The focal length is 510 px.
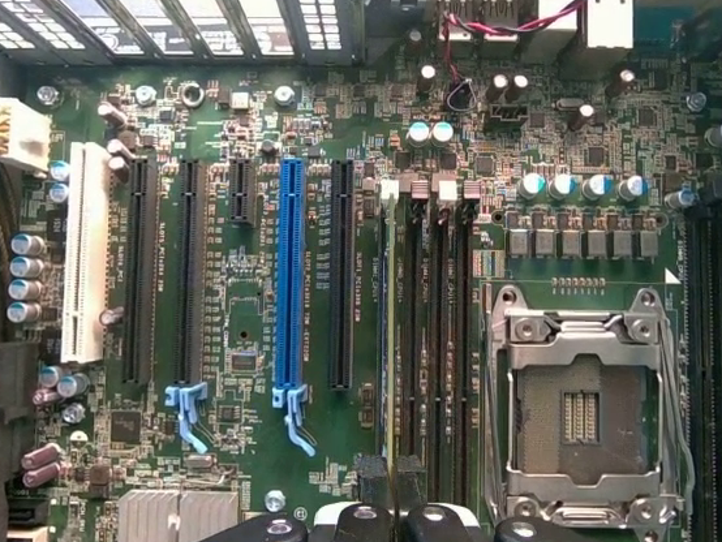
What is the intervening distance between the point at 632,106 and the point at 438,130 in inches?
3.29

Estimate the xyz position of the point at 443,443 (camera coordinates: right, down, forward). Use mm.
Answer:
(33, 68, 201)

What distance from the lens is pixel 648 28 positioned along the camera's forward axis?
0.205 m

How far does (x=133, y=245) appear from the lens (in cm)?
20.2

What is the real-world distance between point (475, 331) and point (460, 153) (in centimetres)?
7.3

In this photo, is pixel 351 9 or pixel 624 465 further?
pixel 624 465

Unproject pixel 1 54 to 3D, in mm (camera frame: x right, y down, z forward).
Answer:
(-146, -88, 208)

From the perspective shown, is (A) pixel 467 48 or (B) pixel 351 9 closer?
(B) pixel 351 9

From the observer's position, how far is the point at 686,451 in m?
0.198

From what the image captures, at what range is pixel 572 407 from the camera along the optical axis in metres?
0.201

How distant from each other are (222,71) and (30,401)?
0.505ft

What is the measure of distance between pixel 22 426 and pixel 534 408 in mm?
201

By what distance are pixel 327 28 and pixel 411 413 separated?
5.88 inches

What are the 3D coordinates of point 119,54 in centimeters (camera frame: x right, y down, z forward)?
(-9.9, -8.9, 20.9)

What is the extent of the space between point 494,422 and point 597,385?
0.143 ft

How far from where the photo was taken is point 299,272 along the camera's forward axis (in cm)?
20.2

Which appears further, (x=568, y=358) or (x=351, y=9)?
(x=568, y=358)

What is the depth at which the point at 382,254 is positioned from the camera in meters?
0.208

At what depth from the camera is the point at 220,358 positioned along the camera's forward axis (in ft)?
0.682

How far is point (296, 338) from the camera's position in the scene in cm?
20.0

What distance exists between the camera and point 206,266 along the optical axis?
0.210 metres
